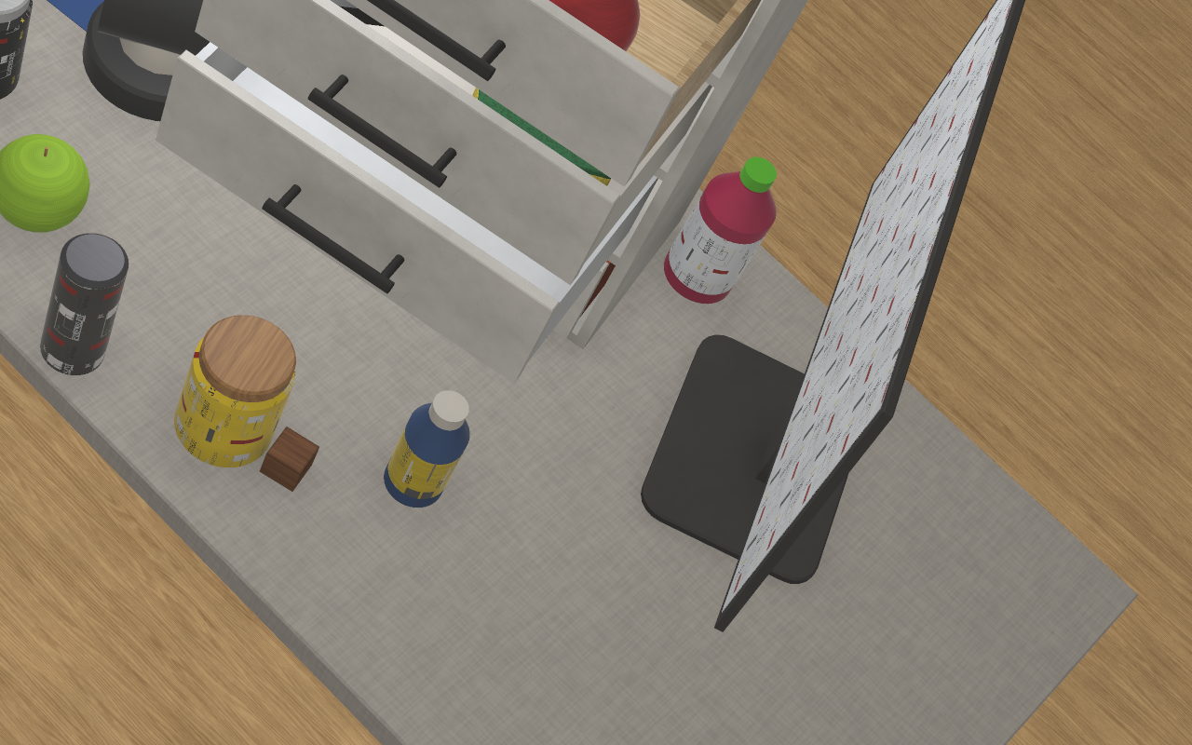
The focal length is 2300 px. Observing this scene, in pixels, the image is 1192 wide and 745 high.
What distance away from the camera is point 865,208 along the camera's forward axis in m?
2.105

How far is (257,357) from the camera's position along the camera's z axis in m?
1.821

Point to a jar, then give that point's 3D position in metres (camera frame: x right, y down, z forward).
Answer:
(236,391), at (-0.282, 0.015, 1.799)

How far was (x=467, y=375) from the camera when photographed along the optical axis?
2.020 m

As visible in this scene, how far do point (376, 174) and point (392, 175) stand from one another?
1.4 cm

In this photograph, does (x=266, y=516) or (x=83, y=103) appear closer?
(x=266, y=516)

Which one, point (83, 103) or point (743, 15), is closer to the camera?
point (743, 15)

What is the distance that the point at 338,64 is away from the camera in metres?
1.744

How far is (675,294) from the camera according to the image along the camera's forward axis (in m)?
2.147

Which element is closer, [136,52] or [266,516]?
[266,516]

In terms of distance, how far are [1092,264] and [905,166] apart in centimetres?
163.8

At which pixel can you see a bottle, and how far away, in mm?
(723, 233), 2069 mm

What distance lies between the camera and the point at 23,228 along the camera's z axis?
1929 millimetres

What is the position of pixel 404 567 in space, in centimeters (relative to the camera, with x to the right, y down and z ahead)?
(-15.7, 16.1, 189.3)

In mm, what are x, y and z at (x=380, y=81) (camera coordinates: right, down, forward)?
(-162, -219, 1733)

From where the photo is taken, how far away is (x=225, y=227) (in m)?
2.024

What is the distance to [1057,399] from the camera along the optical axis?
336.9 cm

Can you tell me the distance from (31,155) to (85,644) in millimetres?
918

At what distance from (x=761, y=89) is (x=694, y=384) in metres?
1.520
